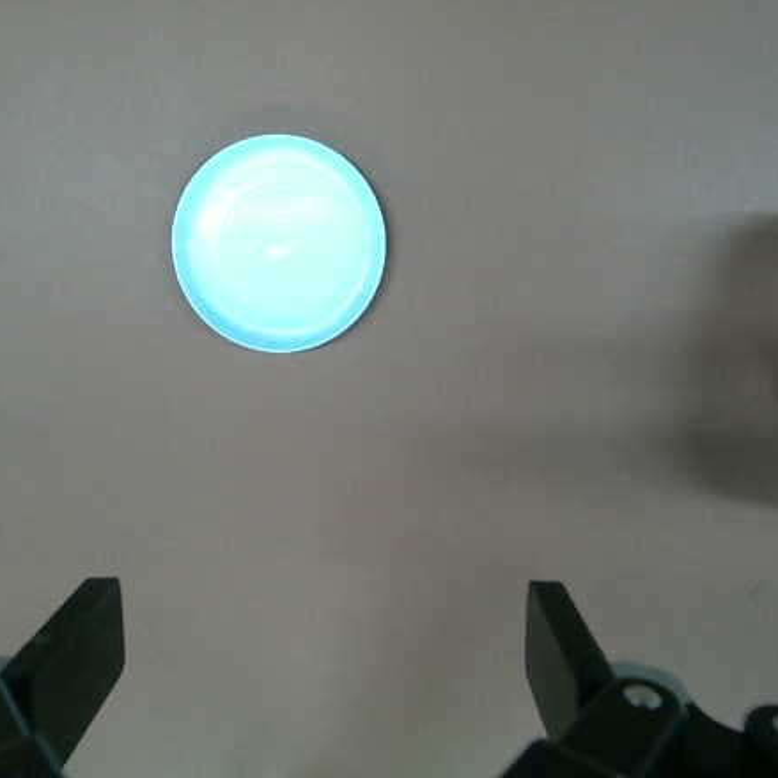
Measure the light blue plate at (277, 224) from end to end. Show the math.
Physical size ≈ 18.4 cm
Edges: (279, 135), (279, 351)
Apparent size = 351 - 135 = 216 px
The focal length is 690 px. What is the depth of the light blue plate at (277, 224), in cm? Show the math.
Depth = focal length × physical size / apparent size = 690 × 18.4 / 216 = 58.8 cm
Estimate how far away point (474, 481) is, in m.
0.63
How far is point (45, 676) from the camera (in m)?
0.12
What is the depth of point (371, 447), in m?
0.63
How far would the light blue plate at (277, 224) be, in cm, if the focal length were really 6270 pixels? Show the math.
Depth = focal length × physical size / apparent size = 6270 × 18.4 / 216 = 534.1 cm
